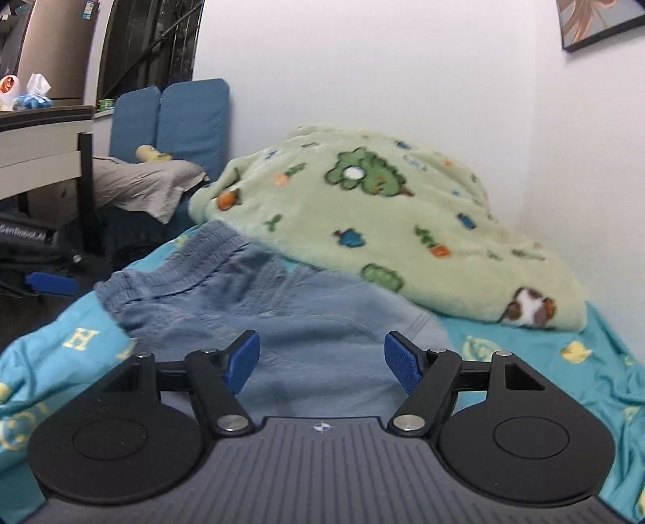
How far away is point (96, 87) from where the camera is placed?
120.7 cm

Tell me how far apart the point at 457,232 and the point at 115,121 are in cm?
148.9

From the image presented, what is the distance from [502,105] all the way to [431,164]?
0.453 m

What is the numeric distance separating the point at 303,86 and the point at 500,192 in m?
0.866

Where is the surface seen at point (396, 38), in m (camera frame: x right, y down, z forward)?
(0.276, -0.843, 0.880)

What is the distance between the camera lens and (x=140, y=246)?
878 millimetres

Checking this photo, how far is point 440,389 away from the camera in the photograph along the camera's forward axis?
0.227 feet

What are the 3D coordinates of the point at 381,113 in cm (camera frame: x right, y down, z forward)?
(21.3, -54.8, 100.2)

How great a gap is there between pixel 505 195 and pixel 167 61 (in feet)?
5.586

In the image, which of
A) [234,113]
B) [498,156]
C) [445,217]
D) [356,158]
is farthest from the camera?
[234,113]

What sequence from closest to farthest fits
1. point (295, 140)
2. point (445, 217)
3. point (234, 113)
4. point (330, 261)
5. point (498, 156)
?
1. point (330, 261)
2. point (445, 217)
3. point (295, 140)
4. point (498, 156)
5. point (234, 113)

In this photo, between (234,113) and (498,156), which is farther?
(234,113)

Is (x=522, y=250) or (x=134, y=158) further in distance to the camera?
(x=134, y=158)

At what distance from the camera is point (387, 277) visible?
0.476 metres

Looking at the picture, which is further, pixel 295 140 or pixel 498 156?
pixel 498 156

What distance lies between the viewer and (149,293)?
0.703 ft

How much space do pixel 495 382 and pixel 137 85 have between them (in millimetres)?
1829

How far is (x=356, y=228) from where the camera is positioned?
1.787 feet

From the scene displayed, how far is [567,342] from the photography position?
340 millimetres

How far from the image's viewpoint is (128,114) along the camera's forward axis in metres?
1.042

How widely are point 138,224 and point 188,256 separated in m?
0.783

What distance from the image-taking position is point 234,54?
39.38 inches

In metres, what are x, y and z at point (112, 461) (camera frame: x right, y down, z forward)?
(-0.039, 0.037, 0.036)
